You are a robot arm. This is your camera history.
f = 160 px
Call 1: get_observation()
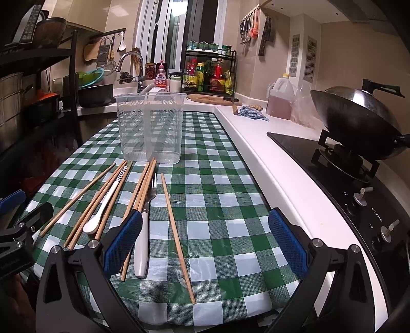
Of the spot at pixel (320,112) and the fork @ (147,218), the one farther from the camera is the spot at pixel (320,112).
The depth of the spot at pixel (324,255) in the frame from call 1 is 53 millimeters.
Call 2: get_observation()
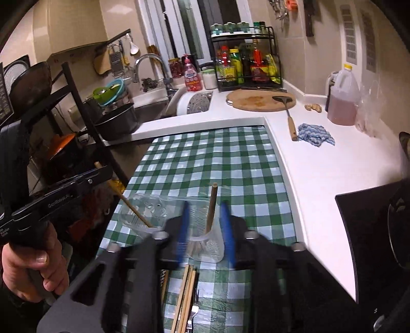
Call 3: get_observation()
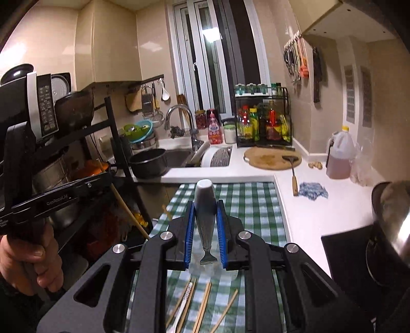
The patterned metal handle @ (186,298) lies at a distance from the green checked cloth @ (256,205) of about 446 millimeters.
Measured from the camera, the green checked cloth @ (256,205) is 612 millimeters away.
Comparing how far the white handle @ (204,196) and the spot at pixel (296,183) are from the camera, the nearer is the white handle @ (204,196).
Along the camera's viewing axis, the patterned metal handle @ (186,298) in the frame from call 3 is 300 millimeters out.
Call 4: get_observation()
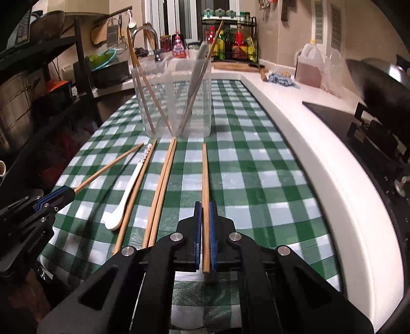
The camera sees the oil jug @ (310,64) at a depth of 491 millimeters.
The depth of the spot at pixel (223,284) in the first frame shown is 143 millimeters.
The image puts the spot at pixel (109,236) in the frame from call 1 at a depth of 73 millimeters.
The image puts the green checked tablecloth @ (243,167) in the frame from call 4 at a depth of 247 millimeters.
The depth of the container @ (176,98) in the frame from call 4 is 266 millimeters.
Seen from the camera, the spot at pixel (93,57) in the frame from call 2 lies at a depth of 837 millimeters.
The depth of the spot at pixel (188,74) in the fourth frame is 233 millimeters.
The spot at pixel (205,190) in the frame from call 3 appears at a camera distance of 105 millimeters.
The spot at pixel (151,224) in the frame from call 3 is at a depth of 1041 millimeters.
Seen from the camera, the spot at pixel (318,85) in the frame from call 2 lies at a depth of 504 millimeters.
